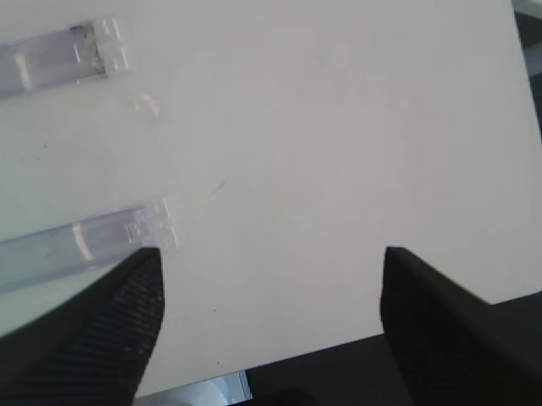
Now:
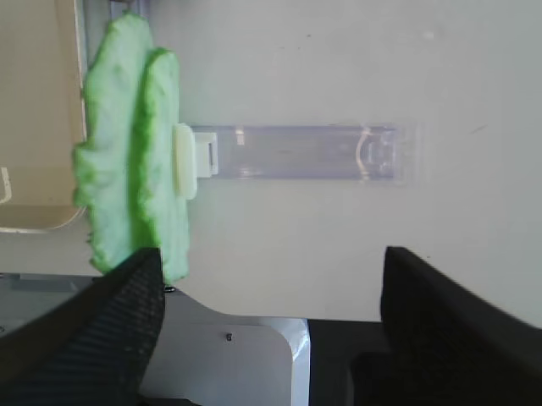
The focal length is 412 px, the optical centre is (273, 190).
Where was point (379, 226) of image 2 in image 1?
hidden
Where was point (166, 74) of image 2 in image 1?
out of view
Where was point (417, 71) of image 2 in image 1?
[147, 155]
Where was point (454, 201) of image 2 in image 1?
[217, 255]
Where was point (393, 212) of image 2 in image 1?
[167, 279]
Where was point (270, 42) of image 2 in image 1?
[9, 162]
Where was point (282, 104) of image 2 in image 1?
[35, 211]
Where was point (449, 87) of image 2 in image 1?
[179, 161]
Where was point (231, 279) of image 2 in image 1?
hidden
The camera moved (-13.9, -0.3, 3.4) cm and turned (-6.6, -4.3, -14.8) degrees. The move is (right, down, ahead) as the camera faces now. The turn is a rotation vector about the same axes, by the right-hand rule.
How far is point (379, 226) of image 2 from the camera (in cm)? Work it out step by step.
Match in image 1: hidden, so can't triangulate
Estimated depth ≈ 26.9 cm
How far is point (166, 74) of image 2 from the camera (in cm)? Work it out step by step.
Match in image 1: out of view, so can't triangulate
Estimated depth ≈ 18.8 cm
